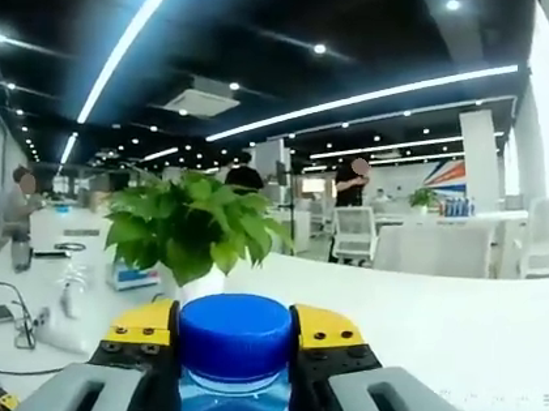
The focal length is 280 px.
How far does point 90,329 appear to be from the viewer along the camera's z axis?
40.4cm

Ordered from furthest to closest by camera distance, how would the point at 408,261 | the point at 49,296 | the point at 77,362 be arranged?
the point at 408,261 > the point at 49,296 > the point at 77,362

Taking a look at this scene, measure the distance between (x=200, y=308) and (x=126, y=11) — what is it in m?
2.96

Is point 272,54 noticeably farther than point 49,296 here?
Yes

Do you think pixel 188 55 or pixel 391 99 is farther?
pixel 391 99

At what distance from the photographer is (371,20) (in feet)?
7.40

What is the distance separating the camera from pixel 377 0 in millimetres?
1975

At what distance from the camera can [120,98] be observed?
11.990ft

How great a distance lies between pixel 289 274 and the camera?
36.77 inches

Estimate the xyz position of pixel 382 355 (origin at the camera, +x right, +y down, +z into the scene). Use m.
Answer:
(0.189, 0.258, 0.396)

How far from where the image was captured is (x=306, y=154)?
5.24m

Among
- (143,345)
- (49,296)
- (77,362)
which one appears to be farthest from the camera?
(49,296)

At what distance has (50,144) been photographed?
409.6 cm

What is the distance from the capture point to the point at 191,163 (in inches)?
193.19

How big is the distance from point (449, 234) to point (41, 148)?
627.0 centimetres

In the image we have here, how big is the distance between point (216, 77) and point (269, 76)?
2.368ft

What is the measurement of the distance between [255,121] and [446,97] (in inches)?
130.50

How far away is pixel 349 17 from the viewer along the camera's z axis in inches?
88.96

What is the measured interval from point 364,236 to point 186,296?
2.41 meters

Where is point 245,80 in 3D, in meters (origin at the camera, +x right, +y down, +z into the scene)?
(-0.367, -1.681, 3.437)

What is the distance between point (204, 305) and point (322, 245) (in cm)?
451.9

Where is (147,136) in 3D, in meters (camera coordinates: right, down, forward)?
(-2.371, -1.270, 4.669)

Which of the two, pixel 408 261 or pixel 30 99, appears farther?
pixel 30 99
